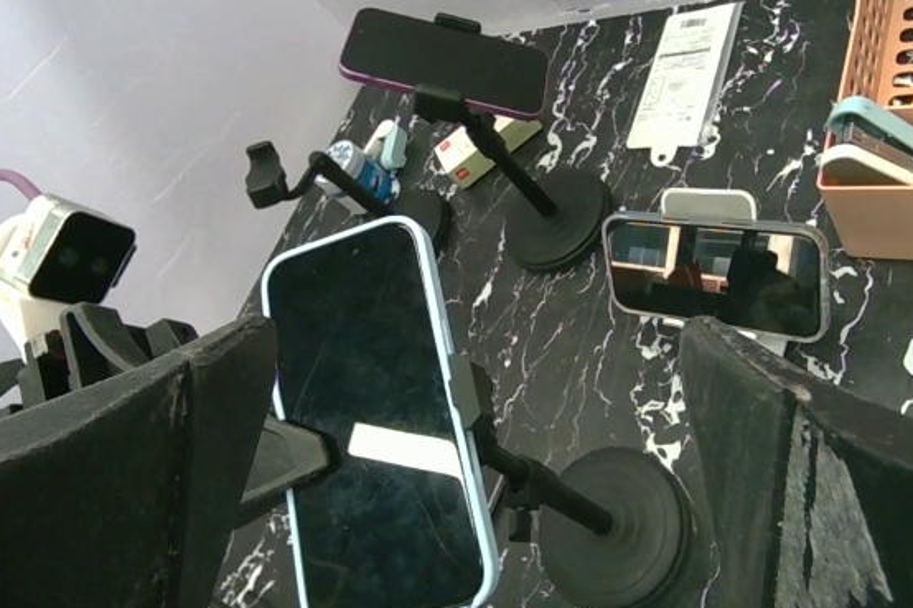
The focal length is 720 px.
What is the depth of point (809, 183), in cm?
56.2
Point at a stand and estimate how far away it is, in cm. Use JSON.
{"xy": [426, 200], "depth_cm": 79.3}
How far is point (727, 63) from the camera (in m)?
0.675
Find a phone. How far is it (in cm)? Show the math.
Location: (406, 51)
Edge pixels: (346, 40), (545, 87)
Apparent size = √((545 - 346)² + (87 - 40)²) = 204 px
Actual size ≈ 14.5 cm
Depth = focal length · actual size / apparent size = 720 · 14.5 / 204 = 51.2 cm
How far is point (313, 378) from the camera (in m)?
0.281
